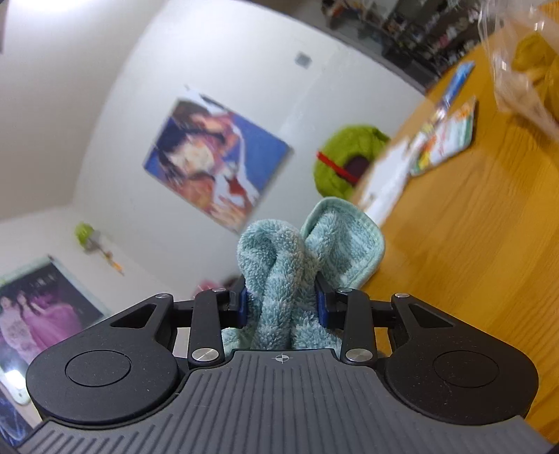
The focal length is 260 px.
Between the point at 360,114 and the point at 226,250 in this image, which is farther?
the point at 226,250

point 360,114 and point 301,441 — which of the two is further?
point 360,114

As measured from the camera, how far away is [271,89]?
4.709 ft

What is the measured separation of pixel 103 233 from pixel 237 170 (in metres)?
1.094

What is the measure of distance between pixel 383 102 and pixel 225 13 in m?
1.153

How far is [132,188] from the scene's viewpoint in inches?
58.80

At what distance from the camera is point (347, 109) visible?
142.3cm

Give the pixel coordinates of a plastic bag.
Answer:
[524, 70]

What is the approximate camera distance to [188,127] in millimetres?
1427

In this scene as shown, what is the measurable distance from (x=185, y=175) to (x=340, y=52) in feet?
4.002

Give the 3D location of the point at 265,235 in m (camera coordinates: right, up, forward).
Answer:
(-0.010, -0.007, 0.121)

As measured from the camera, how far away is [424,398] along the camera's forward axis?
1.55 inches

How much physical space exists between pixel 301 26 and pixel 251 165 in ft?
3.208

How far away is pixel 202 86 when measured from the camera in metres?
1.363

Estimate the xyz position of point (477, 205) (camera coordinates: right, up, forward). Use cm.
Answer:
(13.9, 1.1, 15.1)

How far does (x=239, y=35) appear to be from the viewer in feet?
4.234

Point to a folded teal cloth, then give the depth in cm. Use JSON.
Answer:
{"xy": [279, 258], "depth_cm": 11.6}

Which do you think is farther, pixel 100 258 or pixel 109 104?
pixel 100 258

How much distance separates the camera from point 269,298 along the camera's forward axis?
11.0cm
